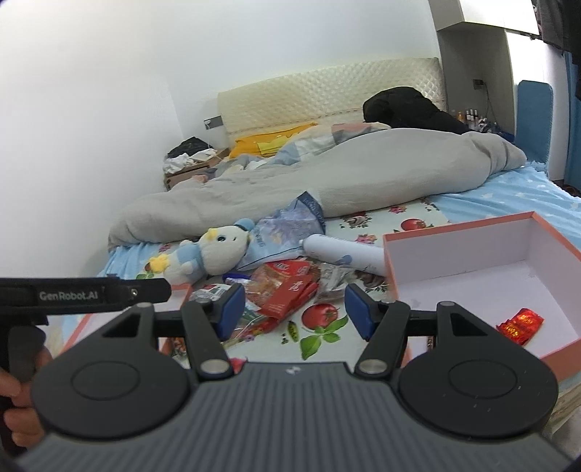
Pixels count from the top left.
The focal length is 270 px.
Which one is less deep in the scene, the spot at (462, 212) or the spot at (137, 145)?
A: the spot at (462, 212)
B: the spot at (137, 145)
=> A
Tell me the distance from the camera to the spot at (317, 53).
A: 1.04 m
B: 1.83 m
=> B
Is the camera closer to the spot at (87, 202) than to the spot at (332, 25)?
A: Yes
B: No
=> A
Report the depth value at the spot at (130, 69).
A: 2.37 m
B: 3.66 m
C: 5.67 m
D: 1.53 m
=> D
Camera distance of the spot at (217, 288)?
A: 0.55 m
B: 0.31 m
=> A
